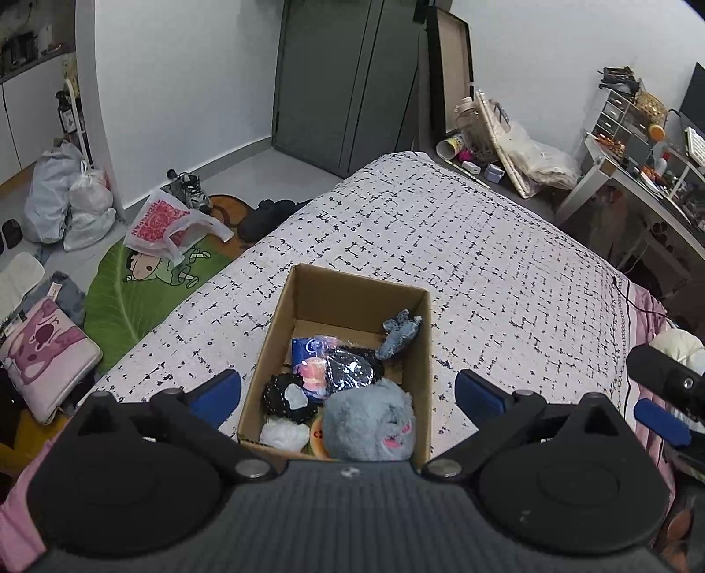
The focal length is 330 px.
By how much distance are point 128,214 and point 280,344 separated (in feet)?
3.816

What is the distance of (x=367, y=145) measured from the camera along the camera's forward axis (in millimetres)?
1374

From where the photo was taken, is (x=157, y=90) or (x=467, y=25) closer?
(x=467, y=25)

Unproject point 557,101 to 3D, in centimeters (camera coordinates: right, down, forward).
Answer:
(72.1, -66.8, 81.4)

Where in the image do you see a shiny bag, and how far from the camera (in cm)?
(348, 368), 33.5 cm

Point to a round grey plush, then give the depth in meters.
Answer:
(375, 419), 0.252 meters

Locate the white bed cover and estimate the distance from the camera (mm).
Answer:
(485, 265), 542 mm

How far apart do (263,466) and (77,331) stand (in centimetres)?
99.1

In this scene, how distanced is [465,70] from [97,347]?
4.783 feet

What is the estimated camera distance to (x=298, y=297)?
1.272 feet

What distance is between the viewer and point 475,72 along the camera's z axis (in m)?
0.931

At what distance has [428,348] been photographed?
0.997 ft

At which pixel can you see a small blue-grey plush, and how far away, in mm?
(399, 335), 334 mm

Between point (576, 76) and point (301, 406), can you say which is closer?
point (301, 406)

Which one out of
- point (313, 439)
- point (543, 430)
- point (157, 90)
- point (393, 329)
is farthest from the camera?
point (157, 90)

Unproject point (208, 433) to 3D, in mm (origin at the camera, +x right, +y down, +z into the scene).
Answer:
(-35, 34, 70)

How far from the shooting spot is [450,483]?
0.185 ft

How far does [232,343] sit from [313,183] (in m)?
1.252

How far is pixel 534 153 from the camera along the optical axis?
2.680 feet

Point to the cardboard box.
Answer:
[282,335]

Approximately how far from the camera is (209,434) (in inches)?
2.77

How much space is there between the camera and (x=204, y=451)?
0.064 m
